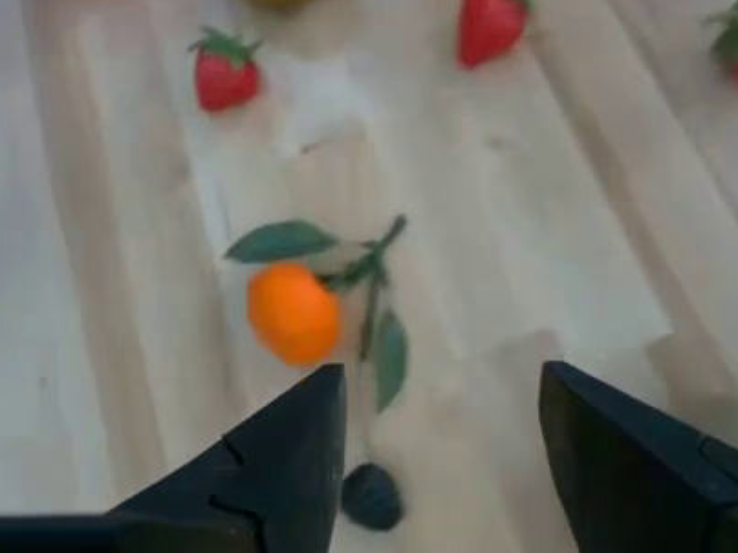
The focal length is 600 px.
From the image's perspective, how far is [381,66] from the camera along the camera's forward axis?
29.8 cm

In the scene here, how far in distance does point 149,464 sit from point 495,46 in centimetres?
24.3

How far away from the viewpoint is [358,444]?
24.7 centimetres

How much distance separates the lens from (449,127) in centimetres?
28.0

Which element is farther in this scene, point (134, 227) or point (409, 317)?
point (134, 227)

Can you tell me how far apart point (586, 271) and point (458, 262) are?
0.05 metres

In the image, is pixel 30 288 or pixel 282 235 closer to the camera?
pixel 282 235

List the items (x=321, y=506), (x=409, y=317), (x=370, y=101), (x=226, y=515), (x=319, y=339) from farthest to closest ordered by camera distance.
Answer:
(x=370, y=101) → (x=409, y=317) → (x=319, y=339) → (x=321, y=506) → (x=226, y=515)

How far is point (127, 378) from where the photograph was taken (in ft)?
0.92

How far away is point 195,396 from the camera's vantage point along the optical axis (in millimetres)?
271

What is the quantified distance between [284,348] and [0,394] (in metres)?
0.16

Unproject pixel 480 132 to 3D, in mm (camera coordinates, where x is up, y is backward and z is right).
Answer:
(66, -275, 52)

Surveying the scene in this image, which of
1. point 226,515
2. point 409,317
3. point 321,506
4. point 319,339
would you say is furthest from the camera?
point 409,317

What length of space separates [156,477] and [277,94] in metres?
0.19

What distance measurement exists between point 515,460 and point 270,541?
0.606 ft

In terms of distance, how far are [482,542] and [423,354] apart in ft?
0.25

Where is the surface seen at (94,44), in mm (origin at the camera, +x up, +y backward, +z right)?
(131, -348, -155)

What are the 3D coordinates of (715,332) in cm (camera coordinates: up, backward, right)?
(-2.2, -22.6, 13.6)

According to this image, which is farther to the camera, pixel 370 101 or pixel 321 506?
pixel 370 101

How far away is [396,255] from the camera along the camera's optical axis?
10.52 inches

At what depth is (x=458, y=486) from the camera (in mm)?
233

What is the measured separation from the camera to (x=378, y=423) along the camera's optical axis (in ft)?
0.81

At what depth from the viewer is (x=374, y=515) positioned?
0.726 ft
